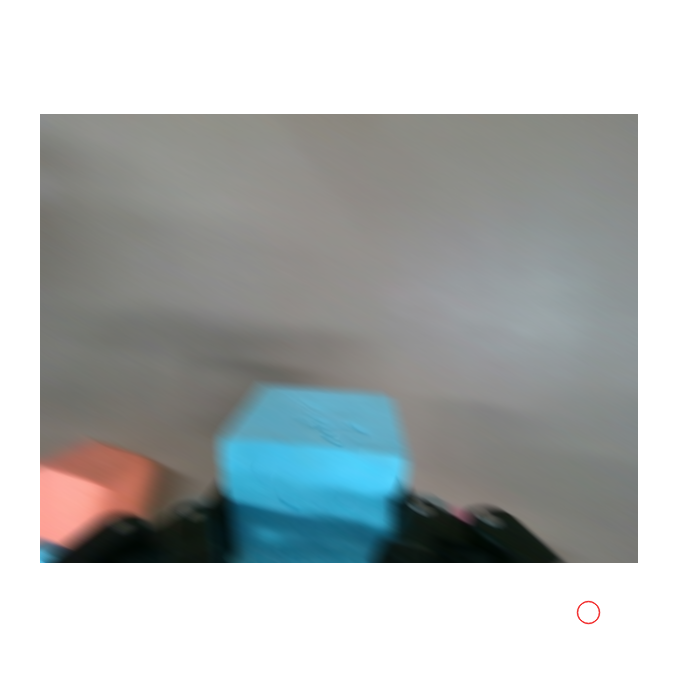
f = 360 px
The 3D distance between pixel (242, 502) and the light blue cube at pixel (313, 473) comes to 2.7 centimetres.
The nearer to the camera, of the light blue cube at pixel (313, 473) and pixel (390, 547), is pixel (390, 547).
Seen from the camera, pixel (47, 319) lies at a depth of 34.1 centimetres.
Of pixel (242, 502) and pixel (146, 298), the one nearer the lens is pixel (242, 502).
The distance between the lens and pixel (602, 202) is 28.7 centimetres.
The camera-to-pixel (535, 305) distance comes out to 29.8 centimetres.
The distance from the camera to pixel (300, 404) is 14.9 centimetres.
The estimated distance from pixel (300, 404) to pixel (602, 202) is 29.9 centimetres.
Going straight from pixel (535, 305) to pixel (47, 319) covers 44.3 centimetres.
